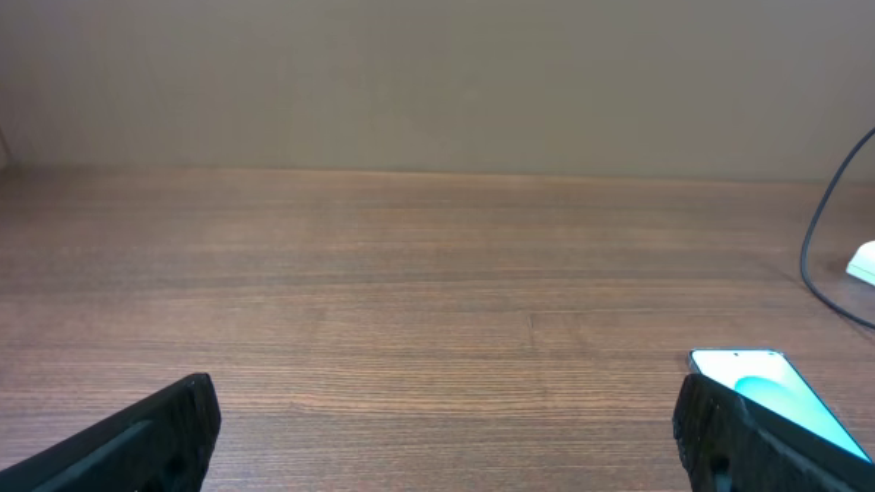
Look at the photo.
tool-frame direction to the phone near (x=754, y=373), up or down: Down.
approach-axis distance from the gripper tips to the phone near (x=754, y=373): 17.9 cm.
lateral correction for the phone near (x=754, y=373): Right.
